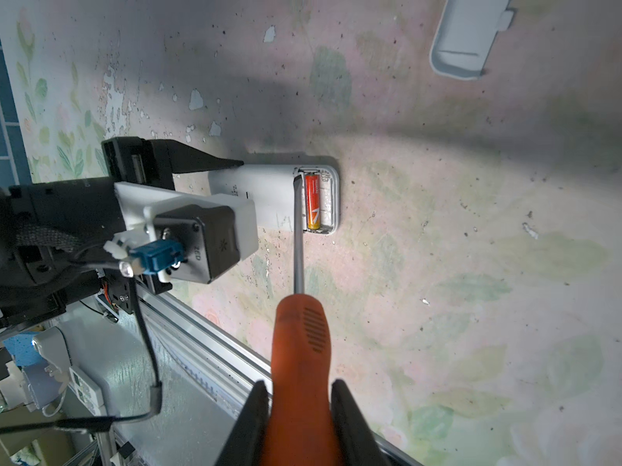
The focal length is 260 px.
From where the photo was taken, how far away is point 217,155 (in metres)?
0.270

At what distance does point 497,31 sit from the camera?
15.6cm

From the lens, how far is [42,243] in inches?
4.96

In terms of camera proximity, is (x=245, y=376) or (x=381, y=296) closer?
(x=381, y=296)

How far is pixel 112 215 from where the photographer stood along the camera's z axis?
0.495 ft

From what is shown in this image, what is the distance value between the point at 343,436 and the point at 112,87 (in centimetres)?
42.5

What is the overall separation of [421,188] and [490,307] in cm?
9.1

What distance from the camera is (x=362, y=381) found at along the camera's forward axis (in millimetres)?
253

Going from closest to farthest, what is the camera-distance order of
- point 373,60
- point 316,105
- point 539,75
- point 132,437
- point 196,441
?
point 539,75 < point 373,60 < point 316,105 < point 196,441 < point 132,437

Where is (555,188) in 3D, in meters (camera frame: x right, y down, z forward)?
(0.140, -0.024, 0.161)

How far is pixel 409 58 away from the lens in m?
0.178

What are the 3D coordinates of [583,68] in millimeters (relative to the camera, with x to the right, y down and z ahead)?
(138, -79, 146)

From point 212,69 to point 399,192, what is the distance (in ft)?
0.663

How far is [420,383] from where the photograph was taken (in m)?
0.226

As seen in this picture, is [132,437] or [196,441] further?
[132,437]

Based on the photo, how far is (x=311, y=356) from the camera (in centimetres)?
8.0

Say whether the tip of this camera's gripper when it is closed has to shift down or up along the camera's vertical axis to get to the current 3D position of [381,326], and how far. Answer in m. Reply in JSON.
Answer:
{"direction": "down", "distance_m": 0.022}

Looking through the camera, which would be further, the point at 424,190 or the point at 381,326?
the point at 381,326

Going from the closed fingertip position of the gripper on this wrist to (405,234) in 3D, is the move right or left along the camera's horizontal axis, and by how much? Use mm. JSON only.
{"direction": "right", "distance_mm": 77}

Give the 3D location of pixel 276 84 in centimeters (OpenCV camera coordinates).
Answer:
(-2.9, -11.6, 22.3)

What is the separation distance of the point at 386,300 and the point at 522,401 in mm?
111

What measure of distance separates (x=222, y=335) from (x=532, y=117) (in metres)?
0.355

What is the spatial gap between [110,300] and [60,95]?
31.0 centimetres

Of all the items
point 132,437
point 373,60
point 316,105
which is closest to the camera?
point 373,60

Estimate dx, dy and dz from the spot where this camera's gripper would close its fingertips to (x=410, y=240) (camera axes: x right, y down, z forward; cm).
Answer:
(8.1, -4.9, 11.1)

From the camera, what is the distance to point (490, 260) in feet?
0.602

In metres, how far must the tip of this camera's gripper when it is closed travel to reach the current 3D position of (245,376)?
0.287
